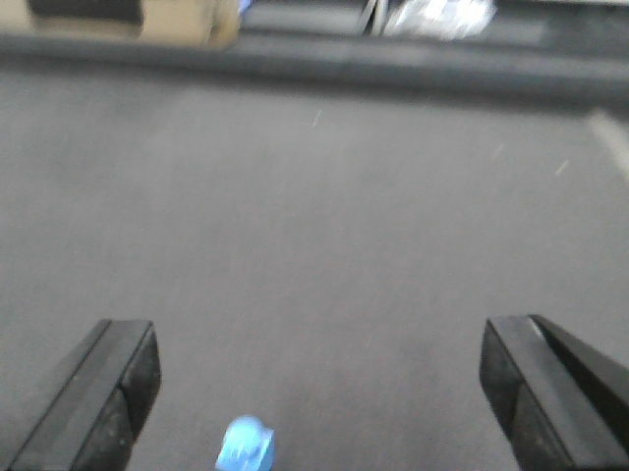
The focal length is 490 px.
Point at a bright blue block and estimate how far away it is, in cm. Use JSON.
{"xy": [248, 450], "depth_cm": 34.7}
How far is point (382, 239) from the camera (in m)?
0.603
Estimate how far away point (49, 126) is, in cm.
83.3
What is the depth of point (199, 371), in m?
0.453
